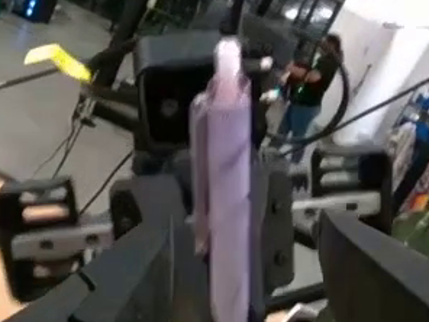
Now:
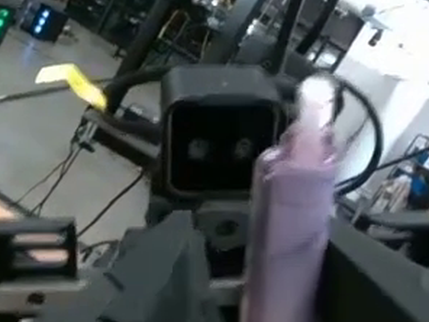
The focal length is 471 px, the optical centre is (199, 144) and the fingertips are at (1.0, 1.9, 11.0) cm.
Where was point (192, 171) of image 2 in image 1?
[166, 128]
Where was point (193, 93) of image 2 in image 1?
[160, 59]
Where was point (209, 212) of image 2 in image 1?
[182, 160]
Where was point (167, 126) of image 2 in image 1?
[140, 91]
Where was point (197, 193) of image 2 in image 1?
[173, 146]
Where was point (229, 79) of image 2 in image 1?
[194, 43]
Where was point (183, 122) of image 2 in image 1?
[153, 86]
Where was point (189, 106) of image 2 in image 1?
[157, 71]
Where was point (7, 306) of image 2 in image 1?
[23, 253]
